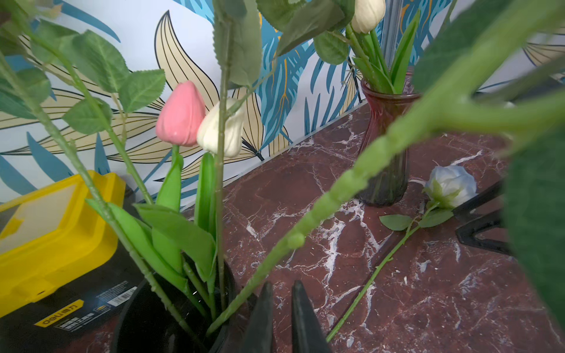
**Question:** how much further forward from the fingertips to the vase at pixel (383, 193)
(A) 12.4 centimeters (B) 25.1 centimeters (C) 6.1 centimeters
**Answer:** (B)

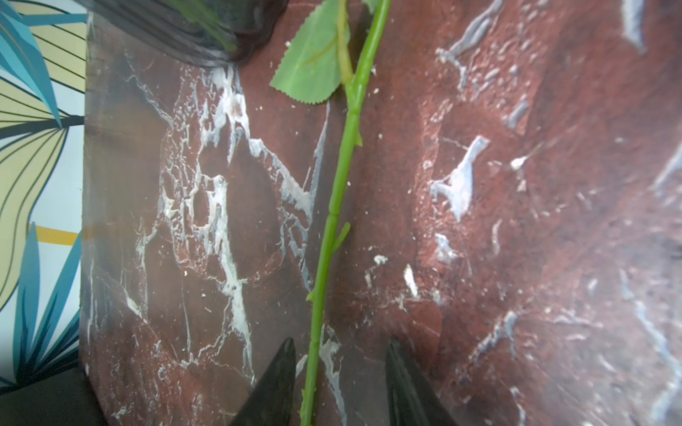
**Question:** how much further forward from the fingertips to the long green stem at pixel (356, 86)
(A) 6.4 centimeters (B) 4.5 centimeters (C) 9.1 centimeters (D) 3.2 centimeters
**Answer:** (D)

